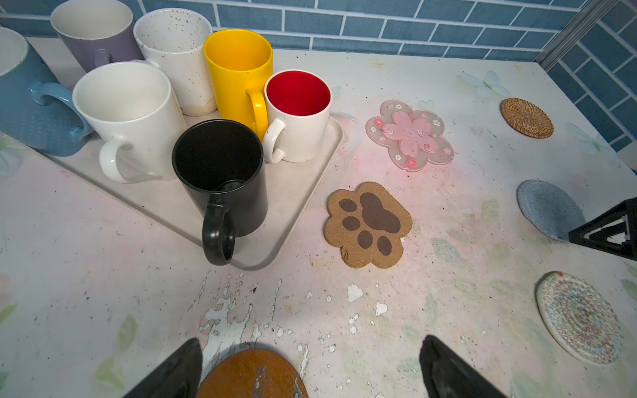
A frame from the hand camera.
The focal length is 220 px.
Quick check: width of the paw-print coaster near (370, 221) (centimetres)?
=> roughly 12 cm
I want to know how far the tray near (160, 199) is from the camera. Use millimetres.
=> Looks like 282 mm.
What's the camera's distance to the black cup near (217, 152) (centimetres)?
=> Depth: 25 cm.
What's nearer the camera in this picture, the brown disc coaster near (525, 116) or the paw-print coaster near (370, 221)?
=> It's the paw-print coaster.
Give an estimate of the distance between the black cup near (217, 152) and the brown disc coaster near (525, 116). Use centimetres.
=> roughly 60 cm
